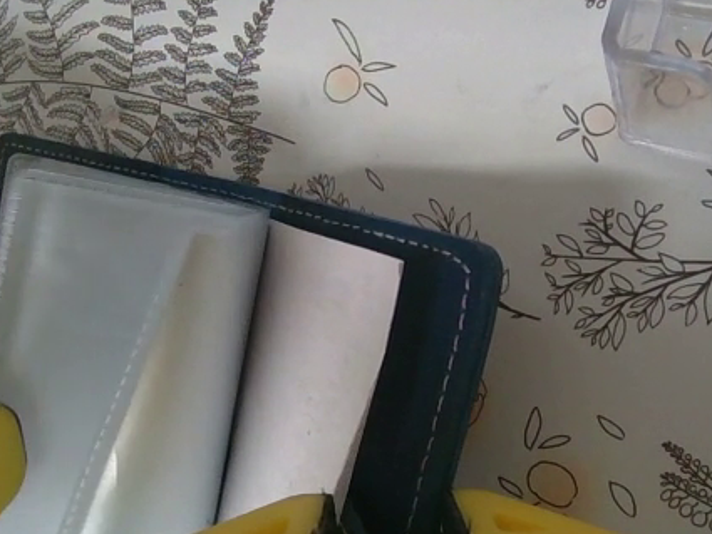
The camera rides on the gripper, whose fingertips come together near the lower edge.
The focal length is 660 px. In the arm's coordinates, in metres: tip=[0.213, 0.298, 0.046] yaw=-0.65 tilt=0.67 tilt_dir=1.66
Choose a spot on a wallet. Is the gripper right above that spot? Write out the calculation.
Wallet: at (431, 357)
Going straight down, the gripper lands at: (391, 520)
Gap right in the image: about 0.007 m
Gap up in the image: about 0.024 m
Image right, in the arm's axes = (cos(yaw), sin(yaw)) = (cos(-0.65), sin(-0.65)) = (0.796, -0.605)
Image up, in the arm's axes = (-sin(yaw), cos(yaw)) = (0.605, 0.796)
Move = gap right * image right + gap up * image up = 0.007 * (0.796, -0.605) + 0.024 * (0.605, 0.796) = (0.020, 0.015) m
New position = tip + move = (0.213, 0.298) + (0.020, 0.015) = (0.233, 0.313) m
Length of the move = sqrt(0.020^2 + 0.015^2) = 0.025 m
Lined up (within 0.02 m)? 0.025 >= 0.02, so no
